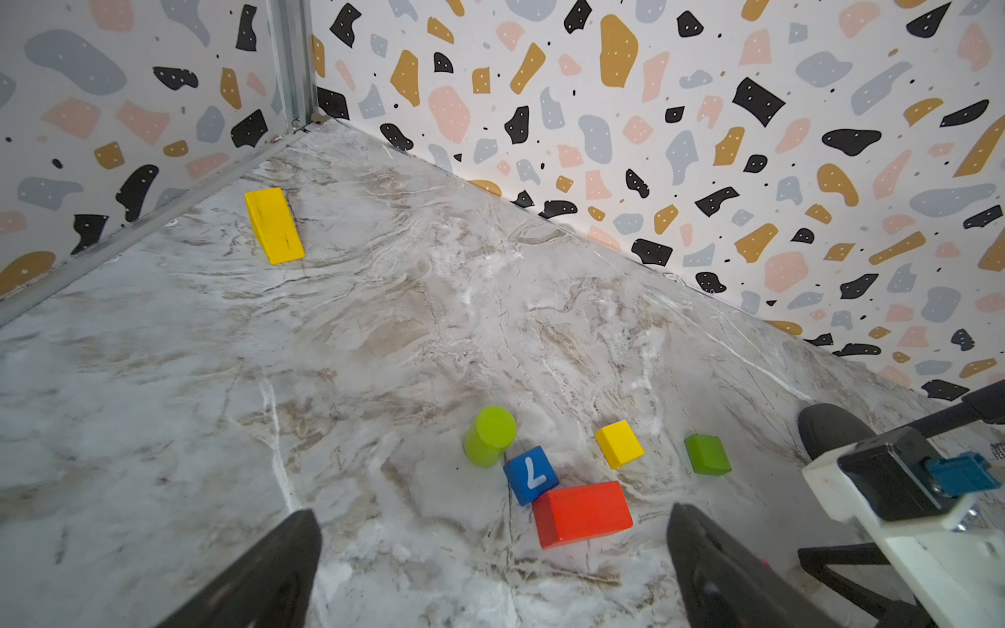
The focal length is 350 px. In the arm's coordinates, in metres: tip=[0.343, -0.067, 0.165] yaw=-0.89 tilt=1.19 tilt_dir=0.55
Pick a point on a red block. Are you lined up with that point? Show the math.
Red block: at (581, 513)
Going straight down, the gripper lands at: (412, 602)
Error right in the picture ≈ 0.103 m
Error up in the picture ≈ 0.044 m
Picture right, in the arm's axes = (cos(yaw), sin(yaw)) = (cos(-0.89), sin(-0.89)) = (0.629, -0.777)
Picture up, in the arm's axes = (-sin(yaw), cos(yaw)) = (0.777, 0.629)
Move = error right × picture right + error up × picture up = 0.103 × (0.629, -0.777) + 0.044 × (0.777, 0.629) = (0.099, -0.052) m
Target = tip + move = (0.343, -0.067) + (0.099, -0.052) = (0.442, -0.119) m
Length of the move = √(0.099² + (-0.052)²) = 0.112 m
Lined up (within 0.02 m)? 0.112 ≥ 0.02, so no
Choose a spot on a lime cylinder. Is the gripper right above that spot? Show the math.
Lime cylinder: at (490, 437)
Going straight down, the gripper lands at: (412, 602)
Error right in the picture ≈ 0.035 m
Error up in the picture ≈ 0.083 m
Picture right, in the arm's axes = (cos(yaw), sin(yaw)) = (cos(-0.89), sin(-0.89)) = (0.629, -0.777)
Picture up, in the arm's axes = (-sin(yaw), cos(yaw)) = (0.777, 0.629)
Move = error right × picture right + error up × picture up = 0.035 × (0.629, -0.777) + 0.083 × (0.777, 0.629) = (0.087, 0.025) m
Target = tip + move = (0.343, -0.067) + (0.087, 0.025) = (0.430, -0.042) m
Length of the move = √(0.087² + 0.025²) = 0.091 m
Lined up (within 0.02 m)? 0.091 ≥ 0.02, so no
